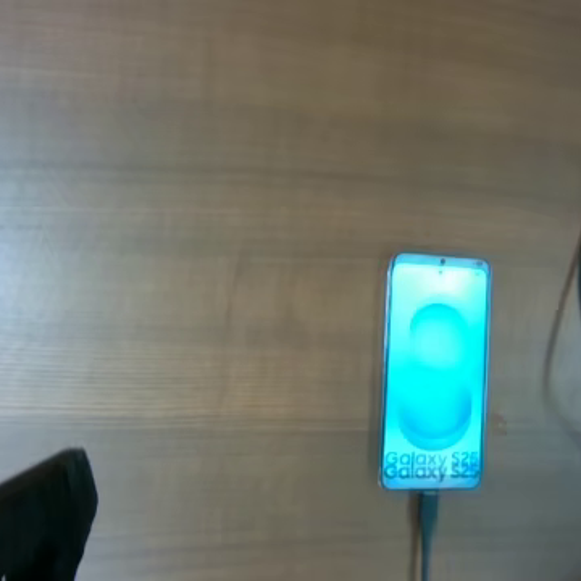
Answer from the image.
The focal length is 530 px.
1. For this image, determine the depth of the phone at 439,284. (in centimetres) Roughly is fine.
about 34 centimetres
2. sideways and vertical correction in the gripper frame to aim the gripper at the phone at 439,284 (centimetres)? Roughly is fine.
6 centimetres to the right, then 7 centimetres down
